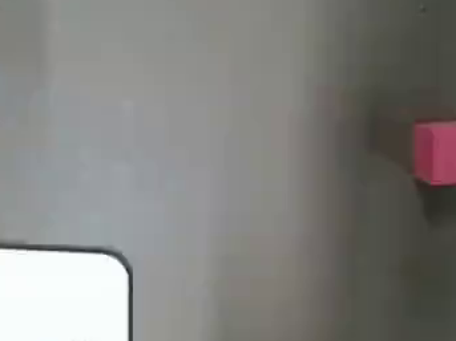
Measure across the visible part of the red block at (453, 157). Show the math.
Real size: about 6.6 cm
Edge pixels: (453, 121), (453, 183)
Apparent size = 183 - 121 = 62 px
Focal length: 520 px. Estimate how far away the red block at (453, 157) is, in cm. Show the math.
Distance = focal length * real size / apparent size = 520 * 6.6 / 62 = 55.4 cm
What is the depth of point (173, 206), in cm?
62.4
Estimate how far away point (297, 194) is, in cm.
61.5
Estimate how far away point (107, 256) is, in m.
0.638
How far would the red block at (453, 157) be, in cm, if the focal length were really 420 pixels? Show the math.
Distance = focal length * real size / apparent size = 420 * 6.6 / 62 = 44.7 cm
